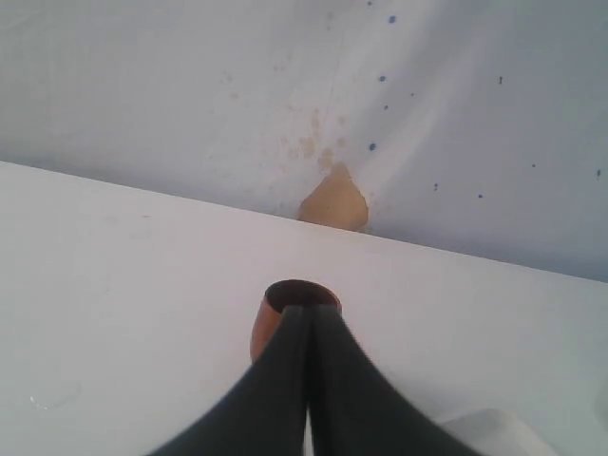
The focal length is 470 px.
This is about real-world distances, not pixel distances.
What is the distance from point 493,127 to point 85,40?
2.168 ft

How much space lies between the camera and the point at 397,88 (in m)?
0.729

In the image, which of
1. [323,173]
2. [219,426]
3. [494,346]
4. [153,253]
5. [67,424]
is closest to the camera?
[219,426]

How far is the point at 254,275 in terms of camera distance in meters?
0.591

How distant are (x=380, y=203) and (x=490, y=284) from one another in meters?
0.214

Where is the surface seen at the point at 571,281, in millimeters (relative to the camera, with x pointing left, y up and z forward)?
(-426, -118, 750)

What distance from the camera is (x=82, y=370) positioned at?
15.41 inches

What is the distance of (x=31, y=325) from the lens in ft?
1.421

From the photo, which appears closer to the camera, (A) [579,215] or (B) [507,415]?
(B) [507,415]

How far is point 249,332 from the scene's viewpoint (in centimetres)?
47.7

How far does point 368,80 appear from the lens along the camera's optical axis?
730 mm

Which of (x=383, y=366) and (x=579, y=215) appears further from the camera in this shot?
(x=579, y=215)

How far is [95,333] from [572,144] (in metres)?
0.704

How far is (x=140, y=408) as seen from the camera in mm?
365

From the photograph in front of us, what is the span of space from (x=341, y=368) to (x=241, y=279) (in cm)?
50.1

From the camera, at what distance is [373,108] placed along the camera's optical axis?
0.744 meters

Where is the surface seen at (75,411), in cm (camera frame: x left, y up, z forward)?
(17.0, -15.3, 35.3)

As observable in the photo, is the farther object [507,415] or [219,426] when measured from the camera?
[507,415]

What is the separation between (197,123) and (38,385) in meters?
0.502

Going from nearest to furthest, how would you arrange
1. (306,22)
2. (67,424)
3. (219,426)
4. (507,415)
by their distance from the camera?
(219,426) < (67,424) < (507,415) < (306,22)

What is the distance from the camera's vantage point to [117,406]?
14.33 inches

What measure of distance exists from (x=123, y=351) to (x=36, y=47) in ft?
1.928

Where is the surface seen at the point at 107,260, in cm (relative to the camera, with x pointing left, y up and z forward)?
(23.3, -6.4, 56.3)
